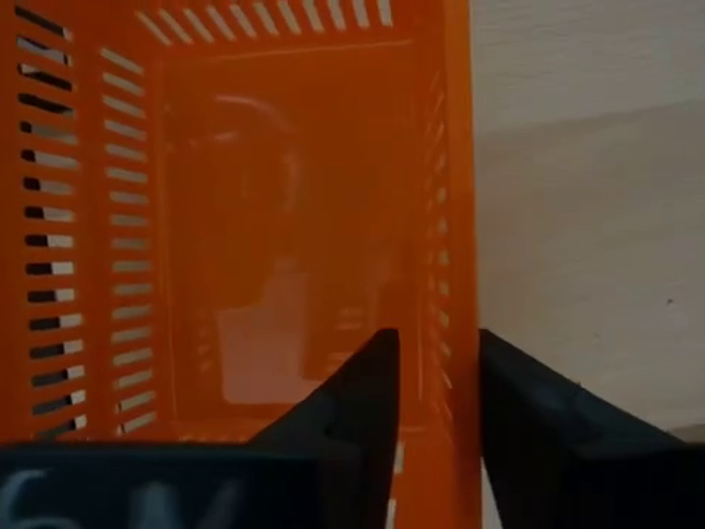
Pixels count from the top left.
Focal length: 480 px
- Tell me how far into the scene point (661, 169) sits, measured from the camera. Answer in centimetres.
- Close to 28 centimeters.
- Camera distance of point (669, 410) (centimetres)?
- Roughly 29 centimeters.
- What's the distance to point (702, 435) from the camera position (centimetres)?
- Somewhere near 28 centimeters.
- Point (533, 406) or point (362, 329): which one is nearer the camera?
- Point (533, 406) is in front.
